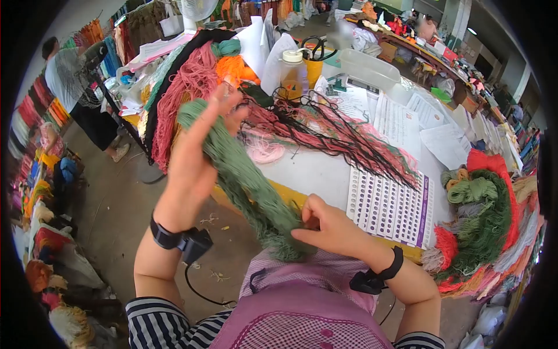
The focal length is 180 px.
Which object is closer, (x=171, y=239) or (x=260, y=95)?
(x=171, y=239)

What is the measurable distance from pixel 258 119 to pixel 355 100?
38.5 centimetres

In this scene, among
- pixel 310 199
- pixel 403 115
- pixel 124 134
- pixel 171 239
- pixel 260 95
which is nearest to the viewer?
pixel 171 239

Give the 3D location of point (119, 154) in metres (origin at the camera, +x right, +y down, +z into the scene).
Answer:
(-1.448, -0.184, 1.129)

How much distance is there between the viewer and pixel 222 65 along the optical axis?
0.40m

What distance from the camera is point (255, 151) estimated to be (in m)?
0.46

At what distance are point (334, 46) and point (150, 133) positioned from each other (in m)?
3.19

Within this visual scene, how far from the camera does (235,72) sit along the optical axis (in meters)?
0.43

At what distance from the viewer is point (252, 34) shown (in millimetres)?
401

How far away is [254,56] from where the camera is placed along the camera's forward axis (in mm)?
443

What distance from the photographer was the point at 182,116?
0.21m

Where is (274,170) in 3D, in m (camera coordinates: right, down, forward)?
(-0.013, -0.012, 0.448)

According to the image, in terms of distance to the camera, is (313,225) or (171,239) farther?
(313,225)

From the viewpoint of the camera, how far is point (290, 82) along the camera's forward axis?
0.52m

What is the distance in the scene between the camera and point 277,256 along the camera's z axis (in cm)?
46.2

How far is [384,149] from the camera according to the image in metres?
0.47

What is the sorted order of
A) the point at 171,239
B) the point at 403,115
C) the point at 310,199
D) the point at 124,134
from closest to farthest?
the point at 171,239 < the point at 310,199 < the point at 403,115 < the point at 124,134

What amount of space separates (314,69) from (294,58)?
0.457ft

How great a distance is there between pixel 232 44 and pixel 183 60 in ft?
0.45

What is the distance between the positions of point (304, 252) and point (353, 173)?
0.843 feet

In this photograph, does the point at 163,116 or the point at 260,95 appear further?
the point at 260,95

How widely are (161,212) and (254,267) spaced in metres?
0.38

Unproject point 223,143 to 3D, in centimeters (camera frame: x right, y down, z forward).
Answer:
(-7.3, -4.0, 22.2)
